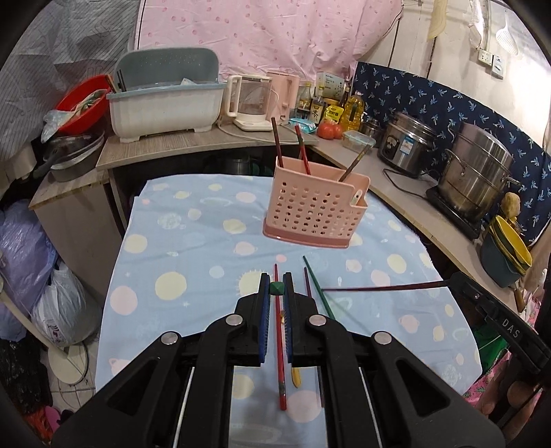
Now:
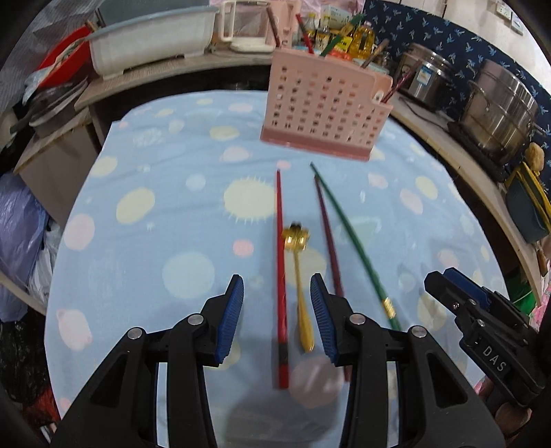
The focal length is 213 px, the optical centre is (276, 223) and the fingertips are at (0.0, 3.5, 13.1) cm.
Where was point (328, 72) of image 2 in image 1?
[317, 187]
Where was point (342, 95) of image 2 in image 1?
[327, 203]
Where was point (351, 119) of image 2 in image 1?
[333, 220]
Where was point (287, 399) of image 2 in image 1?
[286, 416]
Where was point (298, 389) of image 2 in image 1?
[293, 410]
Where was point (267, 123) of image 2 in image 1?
[269, 222]
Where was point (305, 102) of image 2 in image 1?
[298, 209]
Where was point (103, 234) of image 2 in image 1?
[146, 305]
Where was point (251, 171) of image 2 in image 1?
[257, 263]
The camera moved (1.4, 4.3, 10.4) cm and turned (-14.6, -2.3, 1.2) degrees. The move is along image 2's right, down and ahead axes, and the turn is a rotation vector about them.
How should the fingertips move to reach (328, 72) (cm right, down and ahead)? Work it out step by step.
Match in image 1: (317, 187)
Lens distortion: too large to triangulate
Depth ≈ 21.3 cm
Right of the camera ≈ 6.6 cm
Down from the camera ≈ -19.1 cm
From the fingertips = (right, down, depth) − fingertips = (6.6, -19.1, 21.3) − (0.0, 3.5, 13.1) = (6.6, -22.6, 8.2) cm
Between the fingers? no
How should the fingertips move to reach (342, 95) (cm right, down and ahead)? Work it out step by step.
Match in image 1: (327, 203)
Lens distortion: too large to triangulate
Depth ≈ 23.7 cm
Right of the camera ≈ 9.0 cm
Down from the camera ≈ -17.2 cm
From the fingertips = (right, down, depth) − fingertips = (9.0, -17.2, 23.7) − (0.0, 3.5, 13.1) = (9.0, -20.7, 10.6) cm
Between the fingers? no
